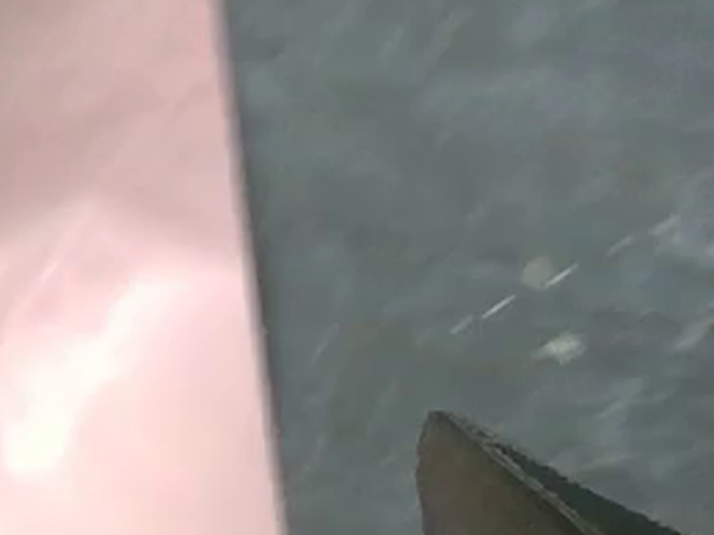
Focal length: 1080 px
At what distance from the camera does the surface at 221,351 appear?
A. 14.5 cm B. 52.0 cm C. 22.2 cm D. 33.9 cm
Answer: D
Find the distance between the surface at 111,370 and the camera.
A. 23.1 cm B. 48.6 cm C. 70.6 cm D. 33.5 cm
Answer: D
How far apart are the surface at 583,64 and the surface at 503,279 in real space, point to point?
A. 7.8 cm B. 13.3 cm C. 22.6 cm
Answer: A
How far apart are the surface at 230,34 and the surface at 492,296 in real space, point to point?
A. 25.5 cm B. 6.0 cm C. 12.3 cm
Answer: C
What distance is the surface at 230,34 from the camera at?
A. 36.8 cm B. 71.4 cm
Answer: A
